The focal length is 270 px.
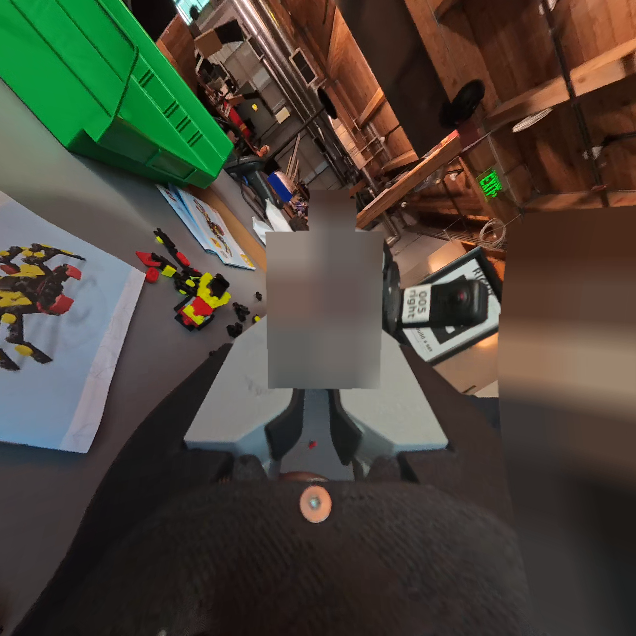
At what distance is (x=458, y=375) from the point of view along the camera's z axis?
4.47 meters

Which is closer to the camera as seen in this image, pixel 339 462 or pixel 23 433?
pixel 23 433

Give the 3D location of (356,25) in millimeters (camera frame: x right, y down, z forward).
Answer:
(424, -3186, 2908)

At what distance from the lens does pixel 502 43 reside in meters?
2.74

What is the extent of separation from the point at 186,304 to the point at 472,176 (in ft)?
14.49

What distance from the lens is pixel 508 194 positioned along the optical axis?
3.59m

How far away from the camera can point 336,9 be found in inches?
160.81

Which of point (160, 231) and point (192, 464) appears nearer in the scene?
point (192, 464)

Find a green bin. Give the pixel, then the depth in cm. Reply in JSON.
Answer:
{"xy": [103, 86], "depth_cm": 20.2}

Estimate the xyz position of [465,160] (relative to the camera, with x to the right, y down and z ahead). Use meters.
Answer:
(1.936, -2.067, 3.493)

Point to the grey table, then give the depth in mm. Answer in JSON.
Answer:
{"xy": [69, 482], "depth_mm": 97}

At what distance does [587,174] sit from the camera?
112.69 inches

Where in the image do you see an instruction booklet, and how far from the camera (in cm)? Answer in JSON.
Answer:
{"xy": [210, 227], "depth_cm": 39.0}

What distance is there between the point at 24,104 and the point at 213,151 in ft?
0.68

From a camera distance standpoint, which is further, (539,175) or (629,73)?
(539,175)

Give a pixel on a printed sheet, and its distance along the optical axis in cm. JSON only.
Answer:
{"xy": [51, 327], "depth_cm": 12.3}

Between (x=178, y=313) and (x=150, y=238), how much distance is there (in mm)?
92

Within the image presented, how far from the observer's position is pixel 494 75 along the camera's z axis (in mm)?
3034

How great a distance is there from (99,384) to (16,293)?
2.14 inches

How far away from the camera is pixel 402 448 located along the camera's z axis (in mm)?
63

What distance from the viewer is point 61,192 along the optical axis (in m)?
0.19
